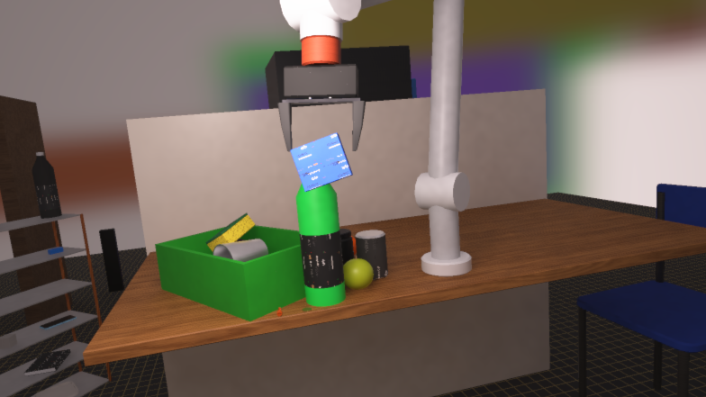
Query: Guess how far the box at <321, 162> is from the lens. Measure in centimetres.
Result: 76.2 centimetres.
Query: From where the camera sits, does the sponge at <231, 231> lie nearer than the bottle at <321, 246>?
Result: No.
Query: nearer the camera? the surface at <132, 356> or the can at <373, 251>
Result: The surface at <132, 356>.
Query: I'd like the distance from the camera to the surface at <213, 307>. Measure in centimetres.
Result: 100.0 centimetres.
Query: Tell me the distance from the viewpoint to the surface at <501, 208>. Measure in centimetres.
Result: 185.6 centimetres.
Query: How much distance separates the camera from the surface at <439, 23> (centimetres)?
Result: 108.5 centimetres.
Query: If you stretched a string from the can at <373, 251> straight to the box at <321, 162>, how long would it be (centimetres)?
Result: 39.1 centimetres.
